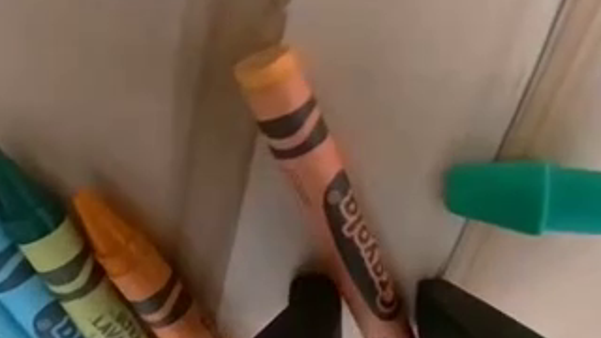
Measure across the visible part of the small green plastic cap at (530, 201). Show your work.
True span: about 1.1 cm
Opposite edges: (530, 160), (530, 233)
Span in pixels = 233 - 160 = 73 px
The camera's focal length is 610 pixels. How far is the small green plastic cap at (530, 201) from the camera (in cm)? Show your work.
Depth = focal length * true span / span in pixels = 610 * 1.1 / 73 = 9.2 cm
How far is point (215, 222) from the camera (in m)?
0.098
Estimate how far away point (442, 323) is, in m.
0.089
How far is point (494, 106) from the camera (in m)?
0.091
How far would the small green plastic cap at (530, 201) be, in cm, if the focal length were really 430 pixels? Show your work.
Depth = focal length * true span / span in pixels = 430 * 1.1 / 73 = 6.5 cm
